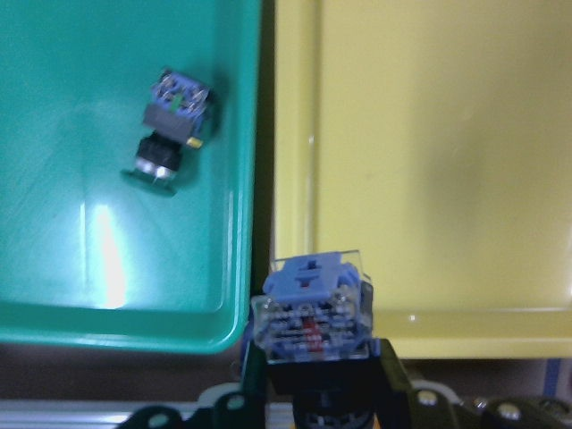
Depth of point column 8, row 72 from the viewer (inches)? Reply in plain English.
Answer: 11.5 inches, roughly.
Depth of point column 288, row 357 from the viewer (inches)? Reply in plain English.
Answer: 5.4 inches, roughly.
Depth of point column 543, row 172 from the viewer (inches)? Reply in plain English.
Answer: 11.6 inches, roughly.
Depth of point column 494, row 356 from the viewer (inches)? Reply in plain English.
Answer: 11.3 inches, roughly.
